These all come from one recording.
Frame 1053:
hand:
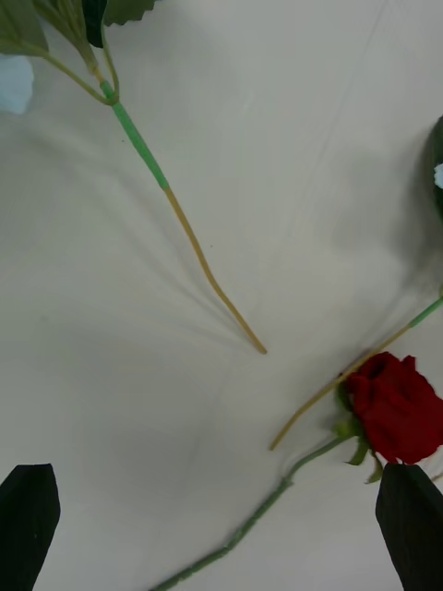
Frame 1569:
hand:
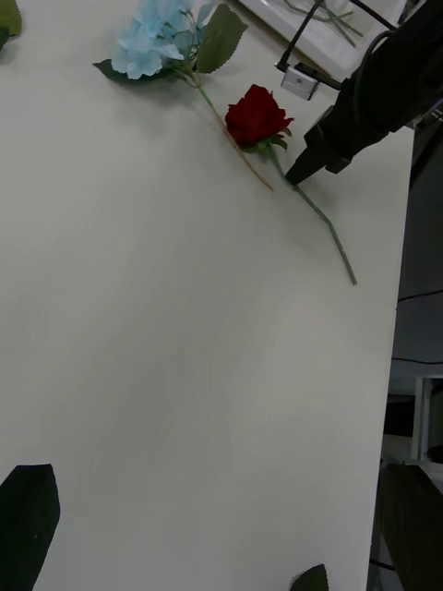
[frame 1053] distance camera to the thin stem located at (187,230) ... 20.5 cm.
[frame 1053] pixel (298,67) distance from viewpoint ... 19.8 cm.
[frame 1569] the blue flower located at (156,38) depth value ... 42.7 cm.
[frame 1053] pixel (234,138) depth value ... 19.8 cm.
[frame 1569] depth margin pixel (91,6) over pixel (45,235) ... 15.1 cm.
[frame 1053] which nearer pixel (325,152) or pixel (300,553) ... Pixel (325,152).
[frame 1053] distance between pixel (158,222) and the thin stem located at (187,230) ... 1.7 cm.
